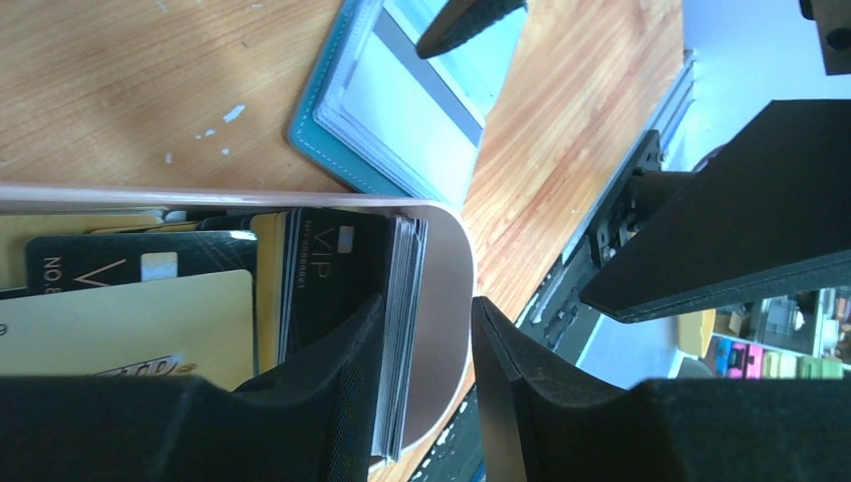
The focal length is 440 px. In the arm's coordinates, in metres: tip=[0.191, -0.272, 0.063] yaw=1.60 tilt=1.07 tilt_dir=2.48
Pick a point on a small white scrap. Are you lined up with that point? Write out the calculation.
Small white scrap: pixel (238, 109)
Going straight down, the gripper lands at: (419, 296)
Offset right in the picture ~ -0.039 m
Offset up in the picture ~ 0.063 m
Picture right, in the arm's axes = (cos(yaw), sin(yaw)) = (cos(1.60), sin(1.60)) = (-0.029, 1.000)
Picture up, in the arm's axes = (-sin(yaw), cos(yaw)) = (-1.000, -0.029)
Move = offset right * picture right + offset up * picture up = -0.039 * (-0.029, 1.000) + 0.063 * (-1.000, -0.029) = (-0.062, -0.041) m
Goal = tip + move = (0.191, -0.272) + (-0.062, -0.041) = (0.129, -0.313) m
Length of the move = sqrt((-0.062)**2 + (-0.041)**2) = 0.074 m
Lined up (within 0.02 m)? 0.074 >= 0.02, so no
